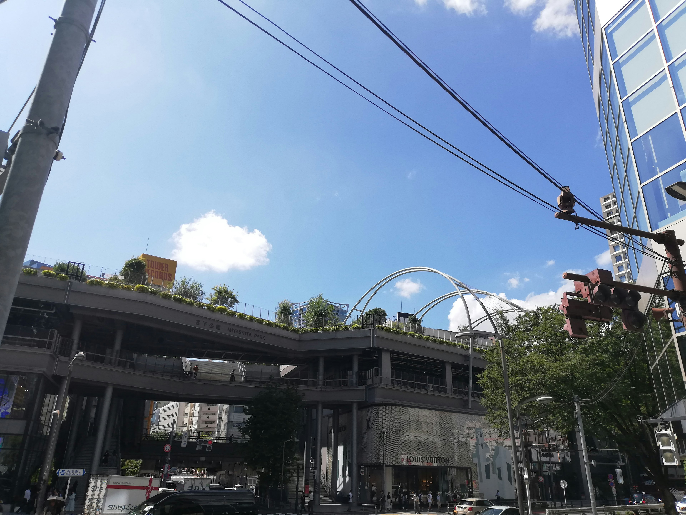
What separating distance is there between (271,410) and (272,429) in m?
1.71

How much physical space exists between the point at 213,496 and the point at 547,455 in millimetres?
44180

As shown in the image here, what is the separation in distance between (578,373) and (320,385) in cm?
2704

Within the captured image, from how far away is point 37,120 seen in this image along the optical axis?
4.36 m

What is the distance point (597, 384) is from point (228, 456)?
41.5 meters

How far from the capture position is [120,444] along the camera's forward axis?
2053 inches

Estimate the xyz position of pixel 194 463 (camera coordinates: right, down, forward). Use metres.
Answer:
(-20.58, 28.54, 64.31)

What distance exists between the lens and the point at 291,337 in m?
49.8

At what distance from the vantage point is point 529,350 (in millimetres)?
36719

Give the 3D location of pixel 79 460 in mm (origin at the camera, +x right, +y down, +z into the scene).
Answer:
(-23962, 18440, 42250)

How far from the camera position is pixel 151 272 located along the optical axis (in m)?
74.2

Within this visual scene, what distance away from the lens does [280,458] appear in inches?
1606

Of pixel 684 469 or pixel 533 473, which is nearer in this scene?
pixel 684 469

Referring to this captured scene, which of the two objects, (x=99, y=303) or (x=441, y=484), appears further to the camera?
(x=441, y=484)

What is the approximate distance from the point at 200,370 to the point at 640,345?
52.5 metres

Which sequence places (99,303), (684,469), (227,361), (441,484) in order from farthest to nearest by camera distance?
(227,361), (441,484), (99,303), (684,469)

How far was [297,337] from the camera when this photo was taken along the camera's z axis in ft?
165

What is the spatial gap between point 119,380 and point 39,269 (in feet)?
38.6

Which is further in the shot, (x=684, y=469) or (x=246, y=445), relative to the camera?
(x=246, y=445)

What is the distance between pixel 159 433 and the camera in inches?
2635

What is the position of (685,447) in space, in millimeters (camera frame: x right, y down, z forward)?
(13237, 7331, 17969)

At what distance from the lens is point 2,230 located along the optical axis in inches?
157

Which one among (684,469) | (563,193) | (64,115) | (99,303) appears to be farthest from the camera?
(99,303)
